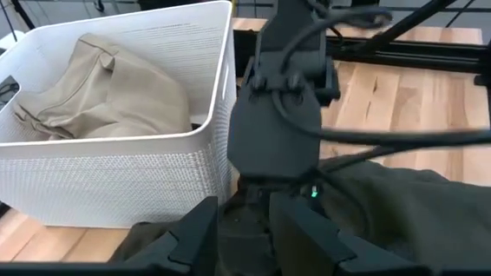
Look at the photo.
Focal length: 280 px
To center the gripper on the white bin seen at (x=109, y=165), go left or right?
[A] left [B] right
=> A
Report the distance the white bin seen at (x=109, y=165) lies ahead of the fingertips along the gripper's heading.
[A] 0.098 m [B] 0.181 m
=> B
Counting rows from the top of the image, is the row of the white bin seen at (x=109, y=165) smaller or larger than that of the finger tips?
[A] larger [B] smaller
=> B
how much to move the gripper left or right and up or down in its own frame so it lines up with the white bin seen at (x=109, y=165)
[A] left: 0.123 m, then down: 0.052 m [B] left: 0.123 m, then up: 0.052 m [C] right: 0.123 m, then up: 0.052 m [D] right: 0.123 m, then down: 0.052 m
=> A
